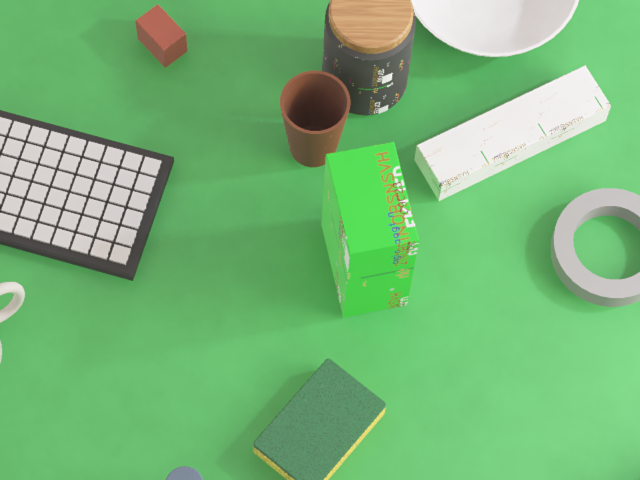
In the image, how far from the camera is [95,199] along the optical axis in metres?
1.92

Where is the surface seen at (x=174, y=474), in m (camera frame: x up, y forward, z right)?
(-0.208, 1.778, -0.129)

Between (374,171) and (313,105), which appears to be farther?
(313,105)

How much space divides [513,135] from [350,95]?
16.2 cm

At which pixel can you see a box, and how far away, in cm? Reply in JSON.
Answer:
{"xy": [368, 229], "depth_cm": 175.2}

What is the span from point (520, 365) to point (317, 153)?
27.8 centimetres

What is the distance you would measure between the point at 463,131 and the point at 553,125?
88 millimetres

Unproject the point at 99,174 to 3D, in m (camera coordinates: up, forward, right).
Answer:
(0.063, 1.924, -0.211)

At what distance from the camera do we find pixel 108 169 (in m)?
1.93

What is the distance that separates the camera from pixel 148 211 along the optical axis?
75.36 inches

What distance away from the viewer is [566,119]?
1.94 metres

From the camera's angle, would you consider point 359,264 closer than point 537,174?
Yes

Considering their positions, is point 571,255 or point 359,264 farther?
point 571,255

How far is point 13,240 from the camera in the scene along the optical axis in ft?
6.23

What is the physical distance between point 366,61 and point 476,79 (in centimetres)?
17.2

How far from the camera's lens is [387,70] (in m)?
1.89

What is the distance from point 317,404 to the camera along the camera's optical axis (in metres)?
1.83

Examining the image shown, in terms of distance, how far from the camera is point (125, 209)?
1.91 metres
